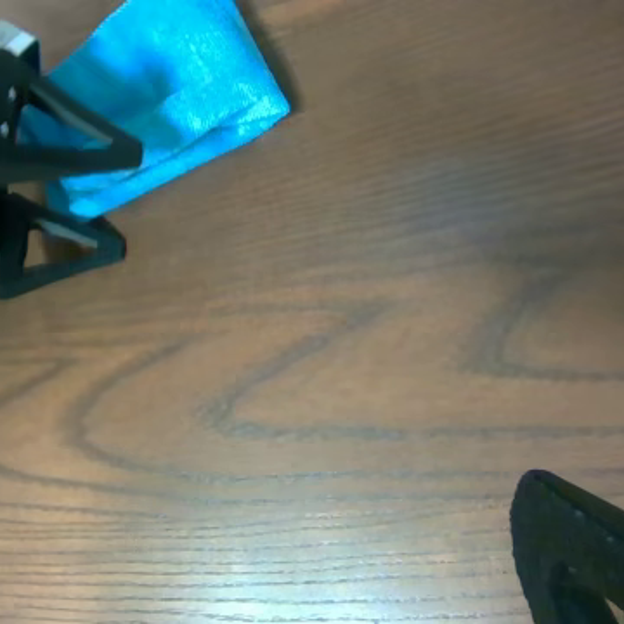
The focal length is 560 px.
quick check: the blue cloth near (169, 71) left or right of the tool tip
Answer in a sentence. I'm going with left.
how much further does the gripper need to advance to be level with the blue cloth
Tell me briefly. Roughly 28.5 cm ahead of the tips.
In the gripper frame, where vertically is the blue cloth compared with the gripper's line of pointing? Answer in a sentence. It's 6.1 cm up.
